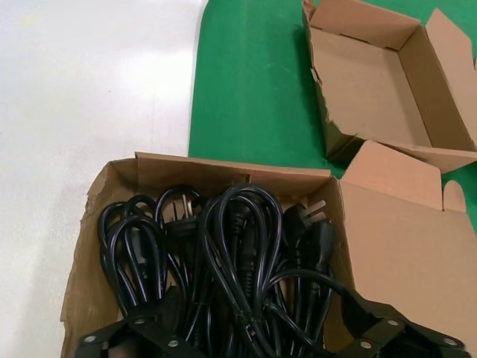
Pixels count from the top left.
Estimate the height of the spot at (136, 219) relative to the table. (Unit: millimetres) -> 36 mm
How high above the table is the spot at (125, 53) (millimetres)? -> 0 mm
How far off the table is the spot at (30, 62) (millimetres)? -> 0 mm
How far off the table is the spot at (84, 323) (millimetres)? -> 30 mm
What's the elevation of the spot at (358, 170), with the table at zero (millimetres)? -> 54 mm
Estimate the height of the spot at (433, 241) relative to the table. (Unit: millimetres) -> 20 mm
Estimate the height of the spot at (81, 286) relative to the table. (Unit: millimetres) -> 36 mm
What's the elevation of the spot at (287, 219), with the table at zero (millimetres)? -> 28 mm
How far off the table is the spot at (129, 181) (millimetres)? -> 17 mm
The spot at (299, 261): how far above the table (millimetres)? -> 36 mm
